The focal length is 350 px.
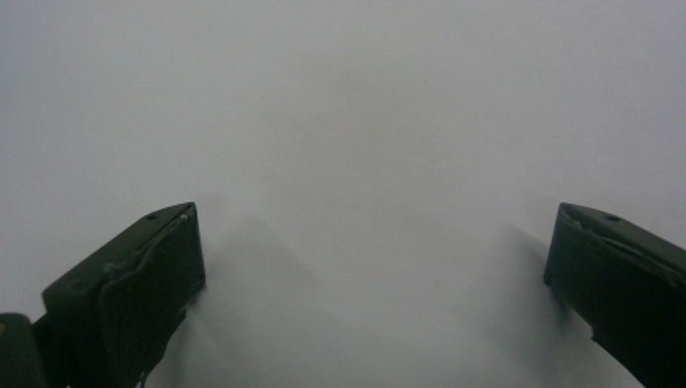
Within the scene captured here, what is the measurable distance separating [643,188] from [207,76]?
0.166 meters

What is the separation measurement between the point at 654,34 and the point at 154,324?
0.654ft

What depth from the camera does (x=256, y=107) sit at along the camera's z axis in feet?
0.444

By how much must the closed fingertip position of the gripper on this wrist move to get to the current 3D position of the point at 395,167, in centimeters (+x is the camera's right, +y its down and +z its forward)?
(1.0, -1.6, 1.3)

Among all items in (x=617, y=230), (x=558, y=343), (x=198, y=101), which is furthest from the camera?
(x=198, y=101)

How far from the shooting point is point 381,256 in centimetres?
11.4

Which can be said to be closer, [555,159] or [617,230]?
[617,230]

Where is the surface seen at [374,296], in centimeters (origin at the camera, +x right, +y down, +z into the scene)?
(1.0, 3.2, 10.9)

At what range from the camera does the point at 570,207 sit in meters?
0.082

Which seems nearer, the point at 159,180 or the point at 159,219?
the point at 159,219

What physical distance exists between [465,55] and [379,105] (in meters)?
0.040

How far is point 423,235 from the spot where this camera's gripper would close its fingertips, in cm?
2.0

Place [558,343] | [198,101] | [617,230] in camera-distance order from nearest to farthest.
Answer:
[617,230], [558,343], [198,101]

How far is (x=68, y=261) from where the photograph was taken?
113 mm

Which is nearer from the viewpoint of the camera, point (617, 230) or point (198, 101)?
point (617, 230)

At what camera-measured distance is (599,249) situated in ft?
0.231

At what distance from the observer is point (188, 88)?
139 millimetres

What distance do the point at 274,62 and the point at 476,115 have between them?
0.083 meters

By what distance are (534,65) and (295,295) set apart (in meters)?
0.127

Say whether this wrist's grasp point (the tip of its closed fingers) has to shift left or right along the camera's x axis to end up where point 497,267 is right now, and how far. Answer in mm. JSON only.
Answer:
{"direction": "right", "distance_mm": 41}

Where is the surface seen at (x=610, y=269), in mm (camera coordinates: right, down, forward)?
(52, 15, 68)

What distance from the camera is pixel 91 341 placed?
0.054m

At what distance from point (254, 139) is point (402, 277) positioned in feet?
0.234

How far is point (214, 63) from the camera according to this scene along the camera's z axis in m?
0.143

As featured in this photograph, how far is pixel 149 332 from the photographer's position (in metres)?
0.067

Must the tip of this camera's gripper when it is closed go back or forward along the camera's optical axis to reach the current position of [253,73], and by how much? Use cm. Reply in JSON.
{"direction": "forward", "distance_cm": 2.9}

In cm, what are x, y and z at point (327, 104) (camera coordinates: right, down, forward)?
(-0.6, -3.4, 13.5)
